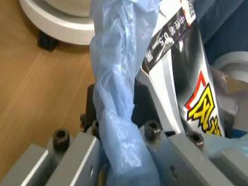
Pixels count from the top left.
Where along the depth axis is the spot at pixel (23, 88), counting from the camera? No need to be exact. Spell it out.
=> Fifty centimetres.
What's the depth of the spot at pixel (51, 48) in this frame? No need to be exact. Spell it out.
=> Fifty-five centimetres.
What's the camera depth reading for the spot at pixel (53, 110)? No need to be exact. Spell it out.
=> Fifty centimetres.
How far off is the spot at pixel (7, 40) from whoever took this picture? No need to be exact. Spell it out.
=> Fifty-four centimetres.
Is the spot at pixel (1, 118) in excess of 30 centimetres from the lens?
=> Yes.
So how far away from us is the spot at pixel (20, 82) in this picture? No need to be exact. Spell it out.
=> Fifty centimetres.
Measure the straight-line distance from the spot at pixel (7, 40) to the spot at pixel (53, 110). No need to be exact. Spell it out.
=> Twenty-three centimetres.
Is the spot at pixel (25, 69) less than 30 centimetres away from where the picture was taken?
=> No.
